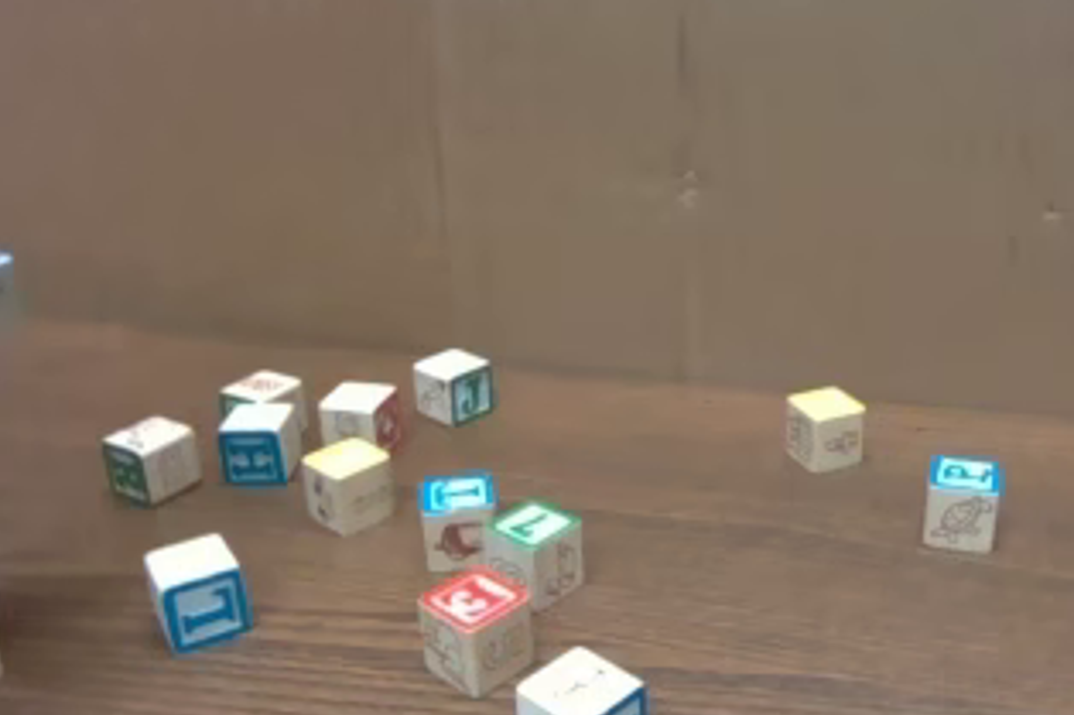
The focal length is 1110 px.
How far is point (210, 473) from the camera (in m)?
0.56
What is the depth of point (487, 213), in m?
0.66
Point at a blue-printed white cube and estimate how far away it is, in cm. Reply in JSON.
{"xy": [203, 603], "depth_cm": 42.2}
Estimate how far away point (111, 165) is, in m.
0.73
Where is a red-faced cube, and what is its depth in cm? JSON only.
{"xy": [477, 614], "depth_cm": 39.5}
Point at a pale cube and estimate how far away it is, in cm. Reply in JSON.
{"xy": [962, 477], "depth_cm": 47.8}
